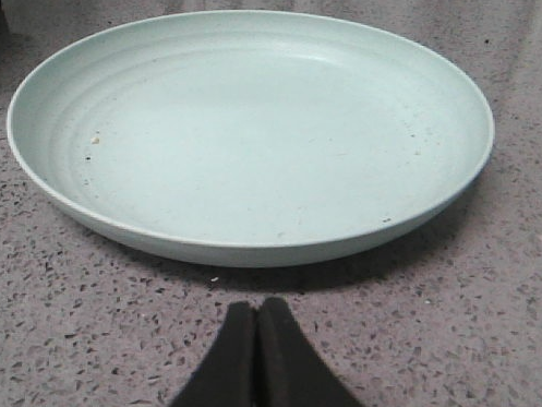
The depth of the point at (536, 369) is 16 centimetres.
The difference in camera distance, the point at (95, 24) minus the point at (229, 300), is 19 centimetres.
The estimated depth of the point at (424, 307) from the camera is 18 centimetres.
Between the point at (242, 275) and the point at (538, 181), the lens is nearest to the point at (242, 275).
Looking through the camera, the point at (211, 300) is about 18 centimetres away.
The estimated distance from the point at (229, 300) to the point at (536, 369) is 9 centimetres.
